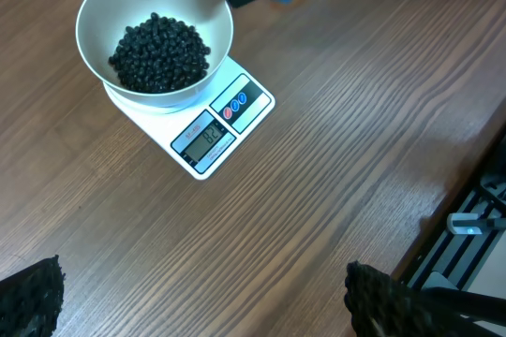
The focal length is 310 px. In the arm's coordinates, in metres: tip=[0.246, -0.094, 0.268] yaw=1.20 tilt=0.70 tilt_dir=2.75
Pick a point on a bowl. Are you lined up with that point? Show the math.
Bowl: at (107, 15)
Going straight down, the gripper lands at: (205, 252)
Offset right in the picture ≈ -0.117 m
Offset up in the picture ≈ 0.269 m
Picture right, in the arm's axes = (cos(yaw), sin(yaw)) = (cos(1.20), sin(1.20)) = (0.362, 0.932)
Picture up, in the arm's axes = (-sin(yaw), cos(yaw)) = (-0.932, 0.362)
Move = offset right × picture right + offset up × picture up = -0.117 × (0.362, 0.932) + 0.269 × (-0.932, 0.362) = (-0.293, -0.012) m
Goal = tip + move = (0.246, -0.094) + (-0.293, -0.012) = (-0.047, -0.106) m
Distance to move = √((-0.293)² + (-0.012)²) = 0.293 m
Lined up (within 0.02 m)? 0.293 ≥ 0.02, so no
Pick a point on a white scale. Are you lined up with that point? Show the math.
White scale: at (200, 132)
Going straight down, the gripper lands at: (205, 252)
Offset right in the picture ≈ -0.007 m
Offset up in the picture ≈ 0.146 m
Picture right, in the arm's axes = (cos(yaw), sin(yaw)) = (cos(1.20), sin(1.20)) = (0.362, 0.932)
Picture up, in the arm's axes = (-sin(yaw), cos(yaw)) = (-0.932, 0.362)
Move = offset right × picture right + offset up × picture up = -0.007 × (0.362, 0.932) + 0.146 × (-0.932, 0.362) = (-0.139, 0.046) m
Goal = tip + move = (0.246, -0.094) + (-0.139, 0.046) = (0.107, -0.048) m
Distance to move = √((-0.139)² + 0.046²) = 0.146 m
Lined up (within 0.02 m)? 0.146 ≥ 0.02, so no
